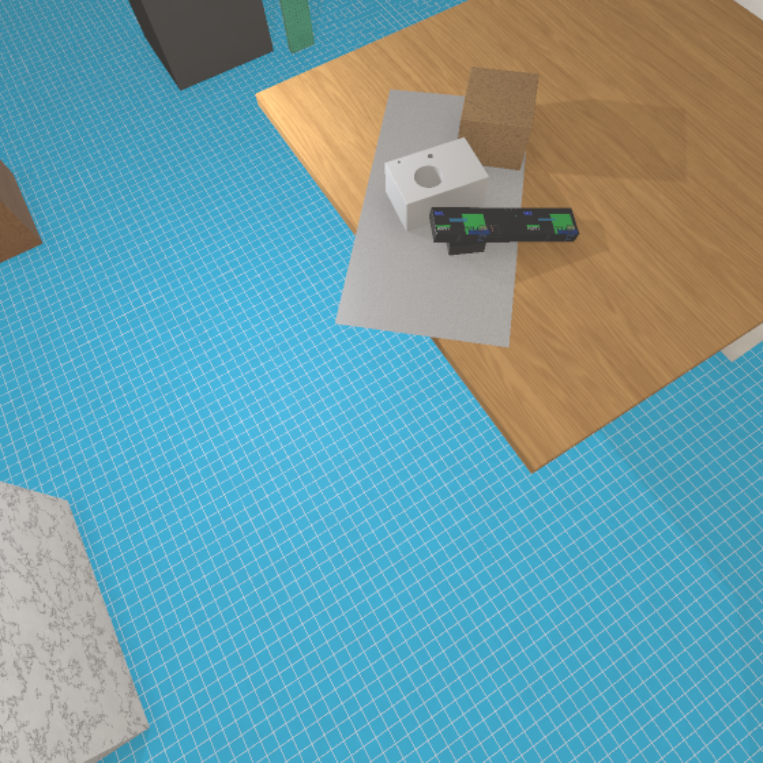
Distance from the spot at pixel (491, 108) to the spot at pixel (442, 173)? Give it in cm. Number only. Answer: 15.1
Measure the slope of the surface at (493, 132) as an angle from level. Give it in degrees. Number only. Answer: 90
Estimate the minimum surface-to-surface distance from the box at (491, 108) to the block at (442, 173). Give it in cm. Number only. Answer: 1.0
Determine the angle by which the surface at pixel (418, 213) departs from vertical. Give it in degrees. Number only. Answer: 0
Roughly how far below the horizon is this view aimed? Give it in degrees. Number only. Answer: 67
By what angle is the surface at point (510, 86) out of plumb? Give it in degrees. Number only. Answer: 90
